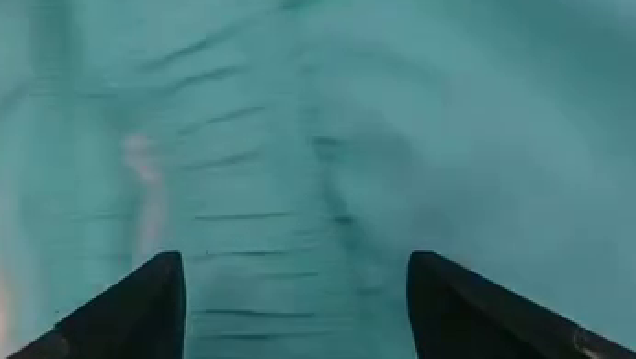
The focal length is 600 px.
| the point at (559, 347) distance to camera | 7 cm |
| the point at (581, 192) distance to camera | 16 cm |
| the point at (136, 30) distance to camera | 18 cm |
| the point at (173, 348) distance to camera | 9 cm |
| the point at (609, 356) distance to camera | 7 cm |
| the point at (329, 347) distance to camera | 16 cm |
